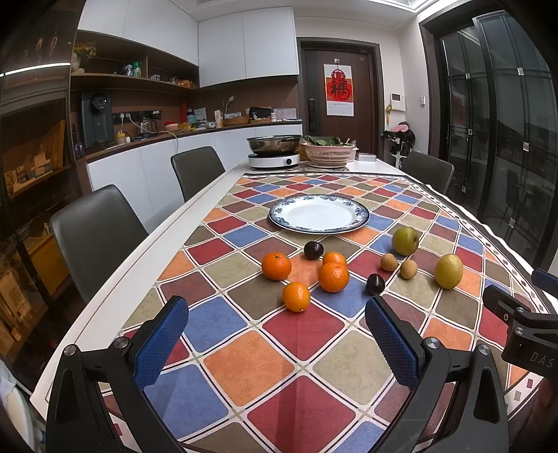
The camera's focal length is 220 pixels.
Q: Distance of the empty blue-rimmed white plate at (319, 229) from the lens in m? Answer in a sentence.
A: It's roughly 0.404 metres from the lens.
Q: Let me know the depth of the yellow pear at (448, 271). (in m) Tell me briefly.
A: Somewhere near 0.219 metres.
Q: Work out which of the green apple at (405, 240) and point (324, 93) is closer to the camera. Tell me briefly.
A: Looks like the green apple at (405, 240).
Q: Does point (202, 86) appear closer to the camera than the induction cooker at (274, 151) in this picture?
A: nope
